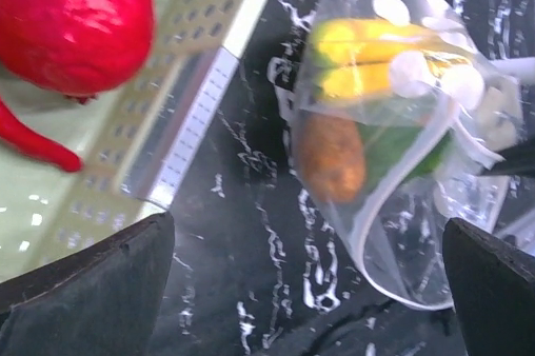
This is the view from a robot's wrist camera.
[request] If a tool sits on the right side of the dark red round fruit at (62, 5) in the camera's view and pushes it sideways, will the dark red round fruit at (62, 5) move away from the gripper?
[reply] yes
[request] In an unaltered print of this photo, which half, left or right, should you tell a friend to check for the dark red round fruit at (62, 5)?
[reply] left
